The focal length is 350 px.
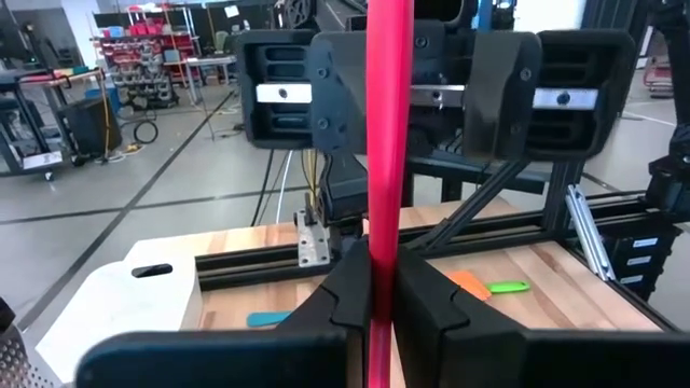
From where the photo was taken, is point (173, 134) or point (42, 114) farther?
point (173, 134)

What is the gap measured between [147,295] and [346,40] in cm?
51.1

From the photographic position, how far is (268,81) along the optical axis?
0.610 ft

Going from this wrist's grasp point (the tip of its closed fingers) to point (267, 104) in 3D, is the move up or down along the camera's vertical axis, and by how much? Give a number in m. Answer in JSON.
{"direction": "up", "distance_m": 0.070}

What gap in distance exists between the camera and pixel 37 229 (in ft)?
8.062

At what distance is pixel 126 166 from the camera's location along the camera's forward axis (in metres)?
3.446

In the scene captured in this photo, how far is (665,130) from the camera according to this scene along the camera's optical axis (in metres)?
3.412

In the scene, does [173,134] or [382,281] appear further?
[173,134]

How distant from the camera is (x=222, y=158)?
11.350 feet

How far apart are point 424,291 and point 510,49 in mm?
125

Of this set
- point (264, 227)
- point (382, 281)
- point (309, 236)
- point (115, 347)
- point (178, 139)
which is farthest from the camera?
point (178, 139)

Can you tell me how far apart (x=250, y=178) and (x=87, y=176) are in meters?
1.629

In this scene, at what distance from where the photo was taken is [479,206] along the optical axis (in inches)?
21.63

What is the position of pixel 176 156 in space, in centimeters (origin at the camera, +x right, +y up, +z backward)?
(-177.5, 41.7, -358.9)

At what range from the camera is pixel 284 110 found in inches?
7.68

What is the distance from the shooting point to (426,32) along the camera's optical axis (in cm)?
17.5

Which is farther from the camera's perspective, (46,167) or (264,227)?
(46,167)

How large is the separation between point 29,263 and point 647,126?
17.595 ft

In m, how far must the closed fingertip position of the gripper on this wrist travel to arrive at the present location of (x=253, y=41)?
0.129

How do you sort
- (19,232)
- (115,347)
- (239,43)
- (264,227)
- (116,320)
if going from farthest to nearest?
(19,232) > (264,227) > (116,320) > (239,43) > (115,347)

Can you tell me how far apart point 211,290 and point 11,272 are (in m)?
2.320

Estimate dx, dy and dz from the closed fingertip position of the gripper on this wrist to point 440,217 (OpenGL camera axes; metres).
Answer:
(0.173, -0.021, -0.584)

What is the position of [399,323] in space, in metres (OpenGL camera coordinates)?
(0.013, -0.032, -0.087)

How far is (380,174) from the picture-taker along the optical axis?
0.272ft

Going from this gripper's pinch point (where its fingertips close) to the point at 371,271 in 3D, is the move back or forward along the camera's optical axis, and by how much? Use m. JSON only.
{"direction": "back", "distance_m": 0.023}

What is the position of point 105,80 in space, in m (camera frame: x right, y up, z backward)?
(-2.735, 1.316, -3.886)

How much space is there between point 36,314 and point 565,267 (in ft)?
7.444
